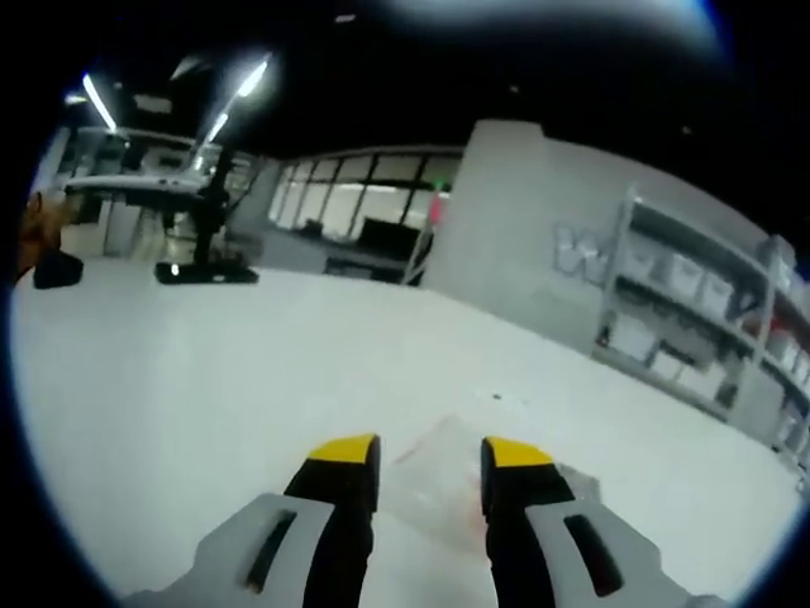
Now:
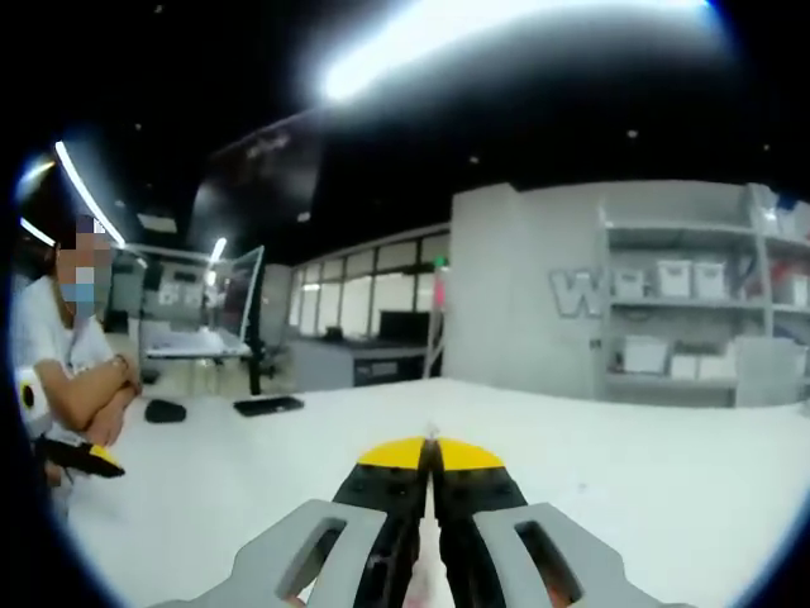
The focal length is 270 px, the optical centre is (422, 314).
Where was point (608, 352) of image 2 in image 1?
[598, 321]
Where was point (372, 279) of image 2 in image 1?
[364, 187]
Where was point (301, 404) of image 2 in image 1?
[255, 278]
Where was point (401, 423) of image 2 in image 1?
[403, 330]
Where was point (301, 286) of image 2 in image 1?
[288, 182]
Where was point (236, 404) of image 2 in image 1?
[158, 267]
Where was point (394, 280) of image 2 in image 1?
[386, 193]
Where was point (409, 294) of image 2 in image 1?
[399, 208]
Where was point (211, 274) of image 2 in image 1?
[199, 159]
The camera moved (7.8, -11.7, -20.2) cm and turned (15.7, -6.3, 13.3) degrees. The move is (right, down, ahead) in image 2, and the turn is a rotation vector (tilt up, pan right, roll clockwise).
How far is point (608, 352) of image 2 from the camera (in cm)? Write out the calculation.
Same point in image 1: (598, 321)
Lens distortion: too large to triangulate
Depth ≈ 187.2 cm
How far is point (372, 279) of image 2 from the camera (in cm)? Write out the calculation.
Same point in image 1: (364, 187)
Lens distortion: too large to triangulate
Depth ≈ 463.5 cm
